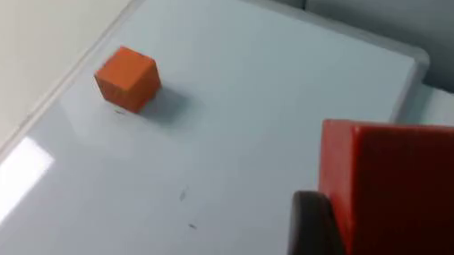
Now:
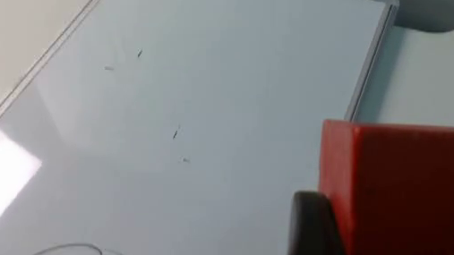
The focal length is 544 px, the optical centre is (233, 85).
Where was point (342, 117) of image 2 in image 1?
hidden
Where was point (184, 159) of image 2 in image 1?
[197, 221]
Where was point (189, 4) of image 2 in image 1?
[211, 42]
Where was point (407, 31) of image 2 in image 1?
[435, 91]
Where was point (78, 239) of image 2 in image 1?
out of view
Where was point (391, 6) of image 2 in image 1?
[420, 63]
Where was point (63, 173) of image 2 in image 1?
[72, 226]
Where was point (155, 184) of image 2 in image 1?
[166, 247]
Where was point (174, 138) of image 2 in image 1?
[187, 196]
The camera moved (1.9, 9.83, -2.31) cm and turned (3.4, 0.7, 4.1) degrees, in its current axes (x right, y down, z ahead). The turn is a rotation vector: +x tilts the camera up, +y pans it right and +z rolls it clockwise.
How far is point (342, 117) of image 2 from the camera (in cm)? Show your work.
Match in image 1: hidden, so can't triangulate
Estimated depth ~ 60.2 cm
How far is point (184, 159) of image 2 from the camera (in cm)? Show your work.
Match in image 1: (197, 221)
Lens distortion: small
Without the rotation = (197, 221) rotated by (-3.4, -0.7, -4.1) degrees = (201, 258)
Disparity in y = 258 - 159 = 99 px
Pixels from centre = 258 - 85 = 173 px
Depth = (focal length * move down - pixels from centre * move ahead) / disparity = (544 * 9.83 - 173 * (-2.31)) / 99 = (5347.52 - (-399.63)) / 99 = 5747.15 / 99 = 58.1 cm
